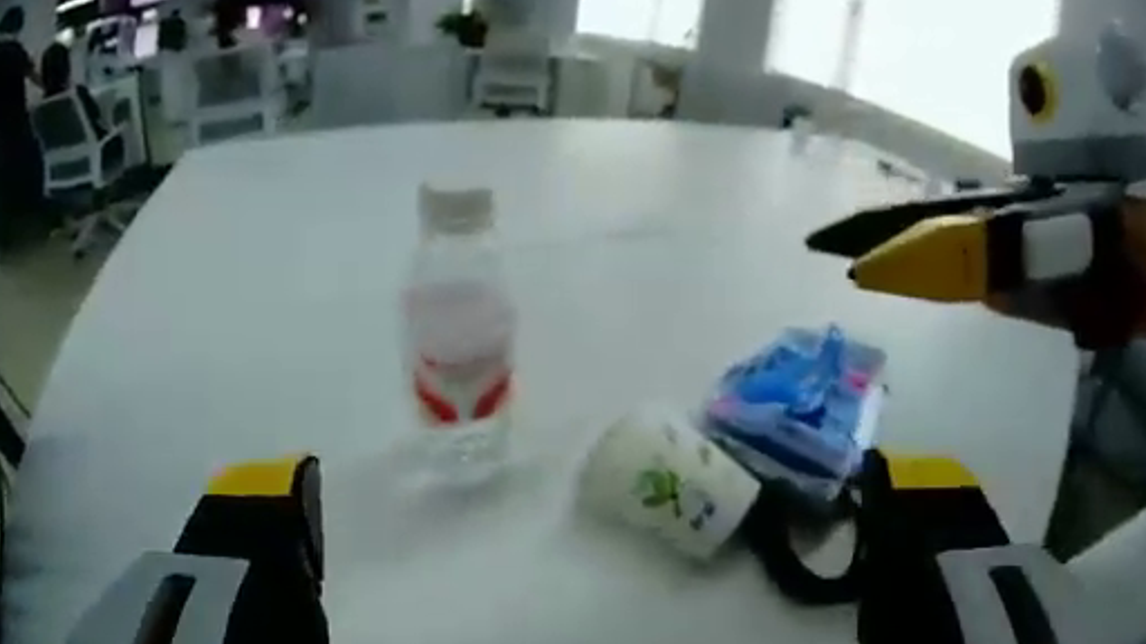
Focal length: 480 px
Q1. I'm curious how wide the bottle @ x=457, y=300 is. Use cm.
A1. Approximately 4.7 centimeters.

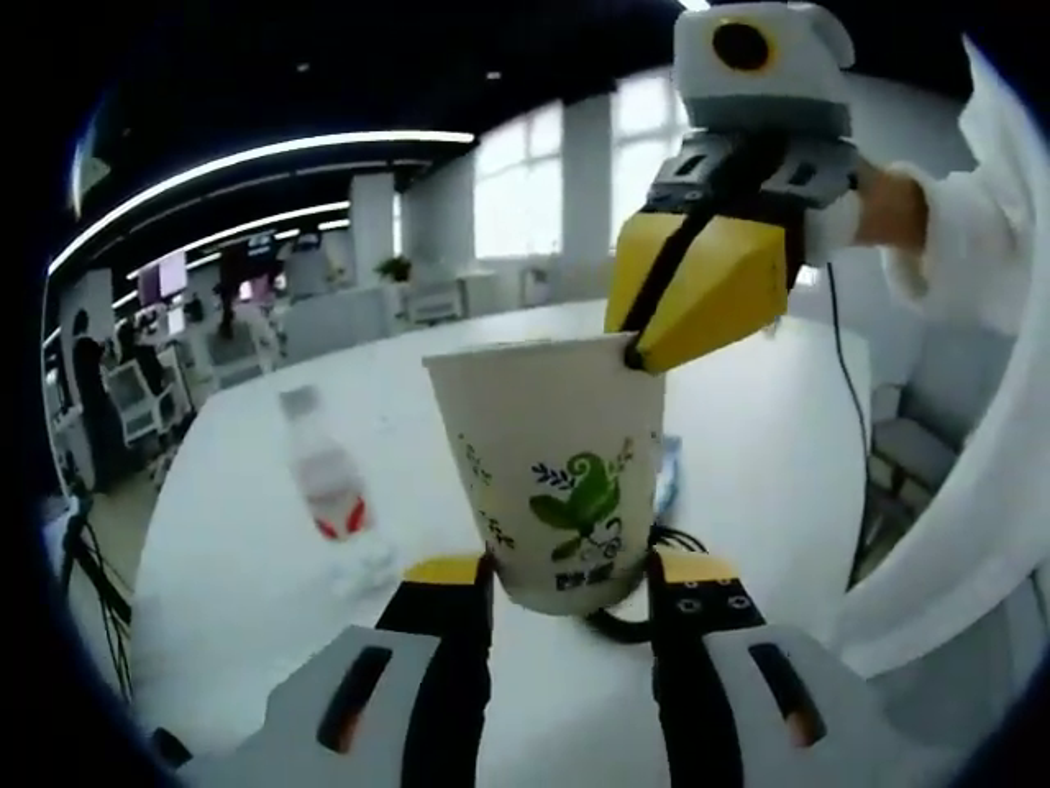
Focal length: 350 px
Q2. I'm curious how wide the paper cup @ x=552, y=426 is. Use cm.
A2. Approximately 5.3 centimeters.

